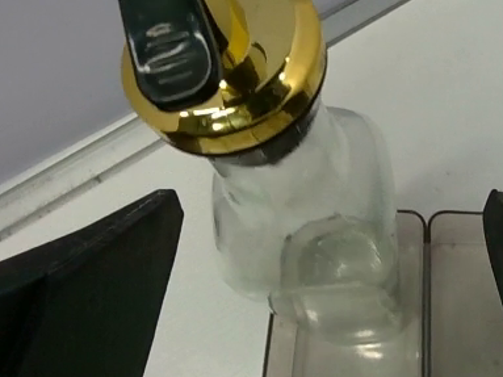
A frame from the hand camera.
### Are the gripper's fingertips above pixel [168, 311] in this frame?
Yes.

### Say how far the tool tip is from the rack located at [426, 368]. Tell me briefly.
18.8 cm.

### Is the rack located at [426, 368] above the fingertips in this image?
No.

